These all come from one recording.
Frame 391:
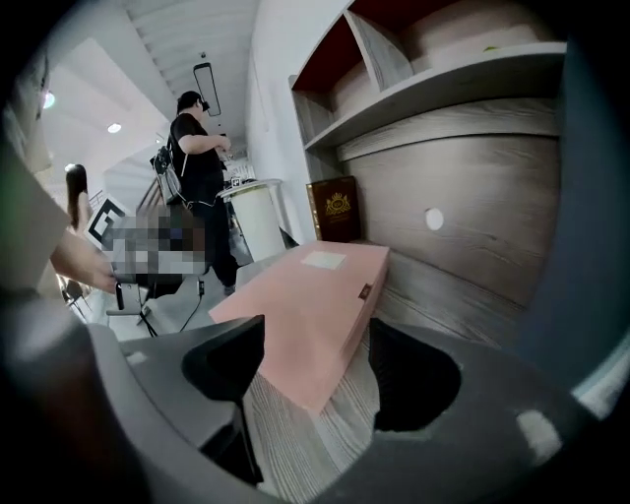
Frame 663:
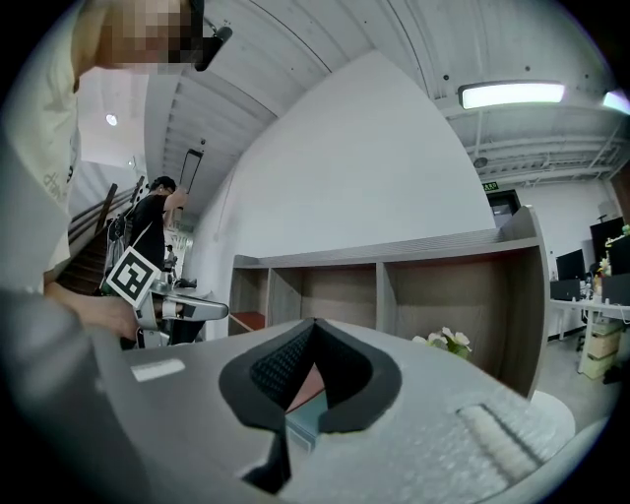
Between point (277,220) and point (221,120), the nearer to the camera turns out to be point (277,220).
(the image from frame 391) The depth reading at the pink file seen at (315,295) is 226 mm.
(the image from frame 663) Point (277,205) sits 734 mm from the camera.
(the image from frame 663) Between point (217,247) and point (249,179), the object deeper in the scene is point (217,247).
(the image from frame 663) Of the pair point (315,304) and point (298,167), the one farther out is point (298,167).
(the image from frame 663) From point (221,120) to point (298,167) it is 1587 mm.
